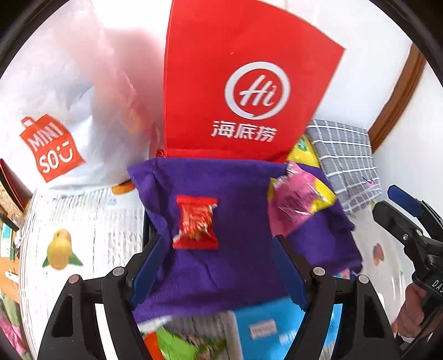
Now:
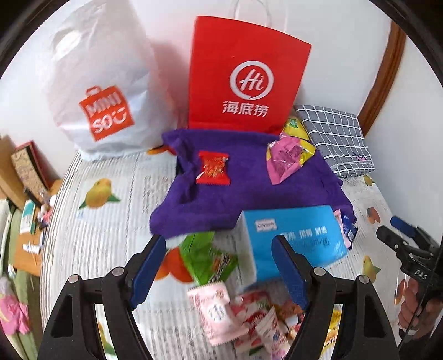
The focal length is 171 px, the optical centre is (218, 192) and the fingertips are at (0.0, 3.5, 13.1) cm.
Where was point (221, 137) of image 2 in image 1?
[209, 171]
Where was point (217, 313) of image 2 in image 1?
out of view
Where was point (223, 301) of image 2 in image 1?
out of view
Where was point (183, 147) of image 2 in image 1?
[155, 190]
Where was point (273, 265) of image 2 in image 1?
out of view
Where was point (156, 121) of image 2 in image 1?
[116, 154]
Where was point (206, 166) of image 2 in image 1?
[186, 223]
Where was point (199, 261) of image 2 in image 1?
out of view
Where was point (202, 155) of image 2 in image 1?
[181, 201]
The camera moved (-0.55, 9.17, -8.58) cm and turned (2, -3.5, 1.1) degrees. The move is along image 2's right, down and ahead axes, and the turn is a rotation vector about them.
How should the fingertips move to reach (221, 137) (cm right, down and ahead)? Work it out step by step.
Match in image 1: (209, 171)
Lens distortion: small
Corrected for the turn = (209, 171) rotated by (-2, 3.5, -1.1) degrees = (219, 177)
Disparity in y = 177 − 137 = 40 px
Pixels from centre = 177 − 192 = -15 px
Depth = (focal length × move down − pixels from centre × move ahead) ÷ disparity = (171 × 9.17 − (-15) × (-8.58)) ÷ 40 = (1568.07 − 128.7) ÷ 40 = 1439.37 ÷ 40 = 36.0 cm
Right of the camera ≈ 0.8 cm
Down from the camera ≈ -12.0 cm
Offset = (right, down, depth) − fingertips = (0.8, -12.0, 36.0) − (0.0, 3.5, 13.1) = (0.8, -15.5, 22.9) cm
Between the fingers? no
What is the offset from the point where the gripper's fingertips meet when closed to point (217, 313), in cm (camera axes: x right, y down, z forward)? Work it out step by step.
Match in image 1: out of view, so can't triangulate
Depth by eye ≈ 15.2 cm
Right of the camera ≈ -0.1 cm
Down from the camera ≈ 13.2 cm
Offset = (right, down, depth) − fingertips = (-0.1, 13.2, 15.2) − (0.0, 3.5, 13.1) = (-0.1, 9.7, 2.1) cm
Between the fingers? no
